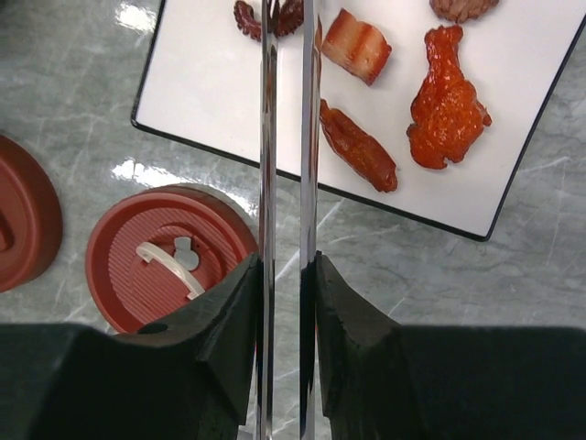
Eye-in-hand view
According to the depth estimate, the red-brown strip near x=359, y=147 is 191 mm from the camera.
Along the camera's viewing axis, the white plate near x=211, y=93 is 203 mm out.
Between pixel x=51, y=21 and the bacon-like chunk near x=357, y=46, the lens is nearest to the bacon-like chunk near x=357, y=46.
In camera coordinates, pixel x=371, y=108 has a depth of 204 mm.
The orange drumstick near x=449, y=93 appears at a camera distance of 179 mm.
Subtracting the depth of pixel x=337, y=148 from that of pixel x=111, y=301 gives 50 mm.
